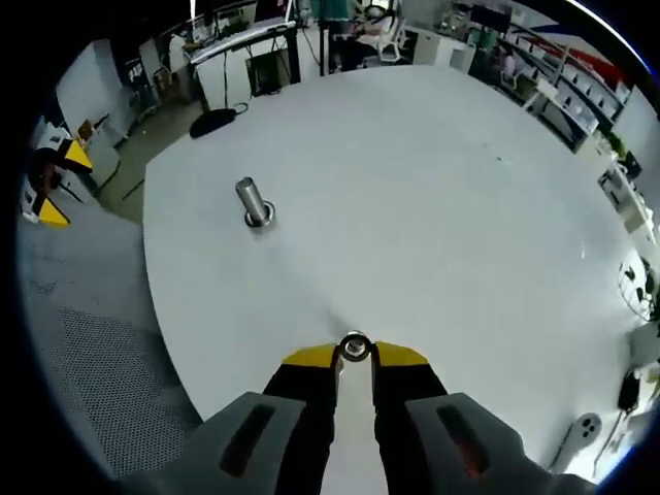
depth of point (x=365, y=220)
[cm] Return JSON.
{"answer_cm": 23.9}
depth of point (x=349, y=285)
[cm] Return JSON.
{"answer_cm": 20.5}
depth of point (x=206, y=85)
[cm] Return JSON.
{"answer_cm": 112.4}
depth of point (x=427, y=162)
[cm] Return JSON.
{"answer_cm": 29.0}
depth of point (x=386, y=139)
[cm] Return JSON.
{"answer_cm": 31.2}
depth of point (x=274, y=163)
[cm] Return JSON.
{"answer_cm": 28.2}
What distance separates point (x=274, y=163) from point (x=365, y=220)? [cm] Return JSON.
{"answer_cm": 15.7}
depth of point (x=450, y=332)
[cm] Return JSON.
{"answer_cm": 18.4}
